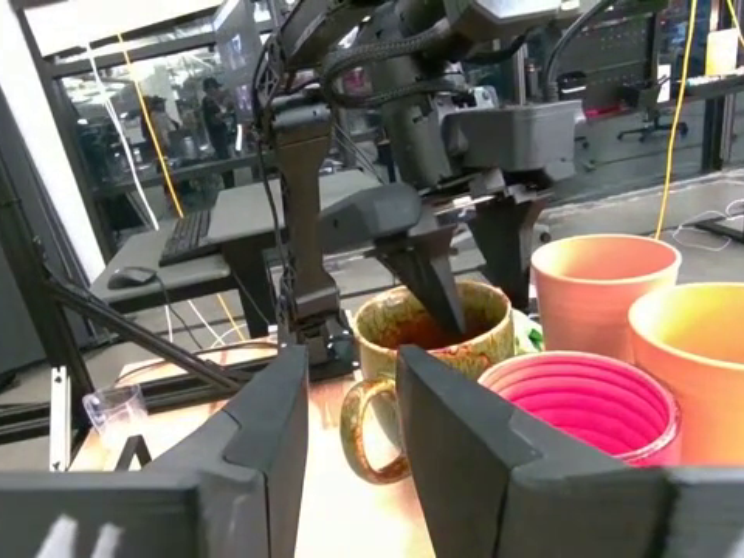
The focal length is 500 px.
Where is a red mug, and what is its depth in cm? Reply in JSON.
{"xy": [577, 389], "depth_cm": 26.5}
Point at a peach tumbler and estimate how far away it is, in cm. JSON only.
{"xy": [712, 327], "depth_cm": 26.9}
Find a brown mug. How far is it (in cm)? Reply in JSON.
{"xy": [391, 323], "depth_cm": 37.8}
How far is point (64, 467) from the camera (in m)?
0.684
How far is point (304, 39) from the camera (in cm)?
45.2
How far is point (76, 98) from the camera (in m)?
3.641
